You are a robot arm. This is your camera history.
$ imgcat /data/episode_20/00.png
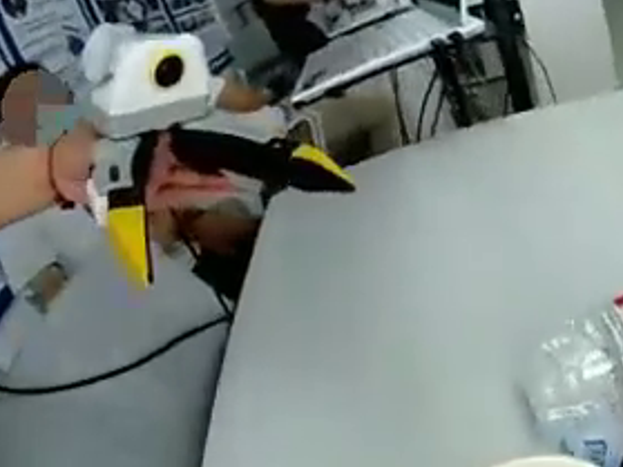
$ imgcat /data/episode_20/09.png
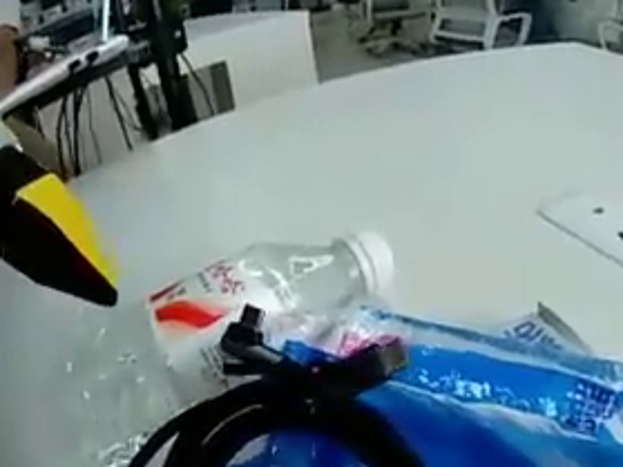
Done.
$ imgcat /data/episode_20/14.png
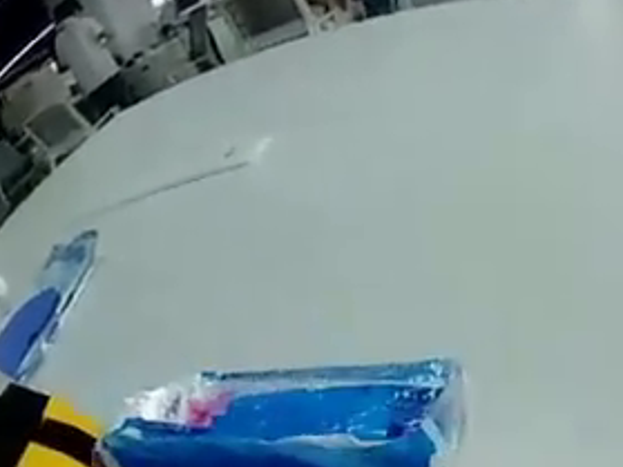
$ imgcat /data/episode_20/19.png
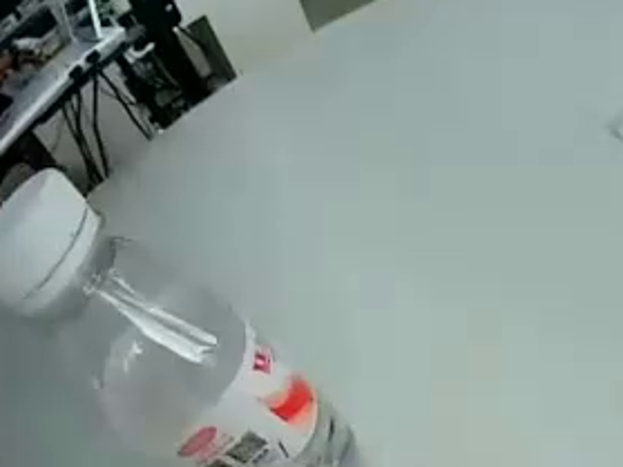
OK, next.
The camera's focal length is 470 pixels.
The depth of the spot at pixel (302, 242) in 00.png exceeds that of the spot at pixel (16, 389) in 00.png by 264 millimeters.
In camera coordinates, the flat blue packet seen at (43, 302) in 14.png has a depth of 372 millimeters.
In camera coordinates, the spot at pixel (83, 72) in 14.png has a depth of 3172 millimeters.
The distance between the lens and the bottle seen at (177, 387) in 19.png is 114 millimeters.
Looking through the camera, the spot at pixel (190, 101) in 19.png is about 710 millimeters away.
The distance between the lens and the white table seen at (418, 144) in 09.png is 423 millimeters.
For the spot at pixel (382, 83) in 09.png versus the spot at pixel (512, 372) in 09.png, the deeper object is the spot at pixel (382, 83) in 09.png.
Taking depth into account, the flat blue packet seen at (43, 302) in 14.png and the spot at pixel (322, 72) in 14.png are 434 millimeters apart.
